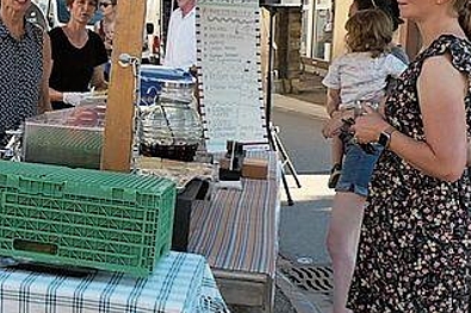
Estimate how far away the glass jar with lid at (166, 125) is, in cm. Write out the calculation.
Edges: (170, 81), (170, 159)
Real span ~ 27.2 cm
Apparent span = 159 - 81 = 78 px
Focal length ~ 940 px
Depth = focal length * real span / apparent span = 940 * 27.2 / 78 = 327.8 cm
